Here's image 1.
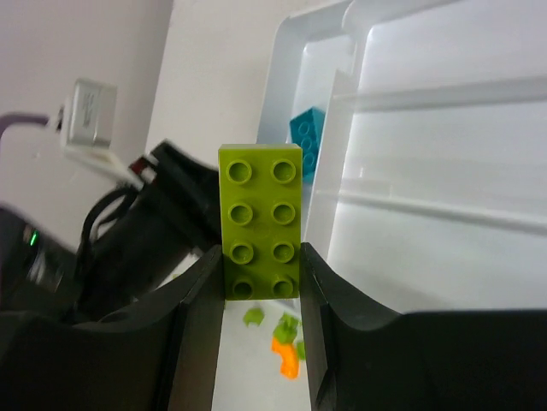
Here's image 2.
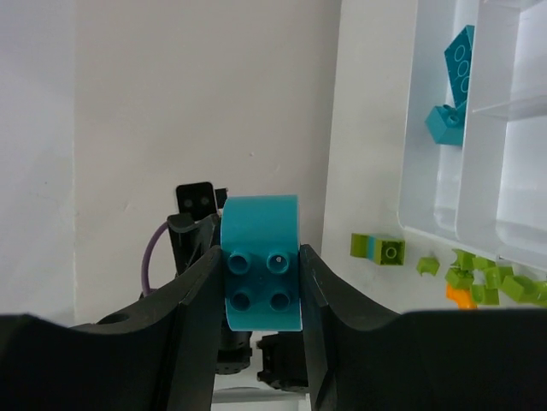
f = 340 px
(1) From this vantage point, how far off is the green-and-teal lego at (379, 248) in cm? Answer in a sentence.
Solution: It's roughly 41.4 cm from the lens.
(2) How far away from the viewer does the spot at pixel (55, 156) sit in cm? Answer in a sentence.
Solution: Its depth is about 75.0 cm.
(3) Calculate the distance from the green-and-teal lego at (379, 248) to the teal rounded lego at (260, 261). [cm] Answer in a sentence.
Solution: I get 30.8 cm.
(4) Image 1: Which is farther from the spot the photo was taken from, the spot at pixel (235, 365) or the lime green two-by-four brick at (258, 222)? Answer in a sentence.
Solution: That would be the spot at pixel (235, 365).
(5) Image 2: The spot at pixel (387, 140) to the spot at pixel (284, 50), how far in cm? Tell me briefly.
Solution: About 40.4 cm apart.
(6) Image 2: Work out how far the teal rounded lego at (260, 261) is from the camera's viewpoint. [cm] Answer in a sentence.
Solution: The camera is 13.7 cm from the teal rounded lego at (260, 261).
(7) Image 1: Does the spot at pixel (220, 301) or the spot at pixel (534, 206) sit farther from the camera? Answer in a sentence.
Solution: The spot at pixel (534, 206), it's more distant.
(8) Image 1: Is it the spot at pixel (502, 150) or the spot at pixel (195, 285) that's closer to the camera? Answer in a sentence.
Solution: That's the spot at pixel (195, 285).
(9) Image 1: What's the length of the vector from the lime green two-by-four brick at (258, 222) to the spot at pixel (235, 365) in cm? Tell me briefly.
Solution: Close to 31.6 cm.
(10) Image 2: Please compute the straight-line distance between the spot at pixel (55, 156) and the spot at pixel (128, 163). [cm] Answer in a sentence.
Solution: My estimate is 17.1 cm.
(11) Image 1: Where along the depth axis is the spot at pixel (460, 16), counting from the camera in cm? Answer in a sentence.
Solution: That's 24.3 cm.
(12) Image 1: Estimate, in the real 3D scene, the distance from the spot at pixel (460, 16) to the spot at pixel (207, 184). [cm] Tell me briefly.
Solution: About 22.0 cm.
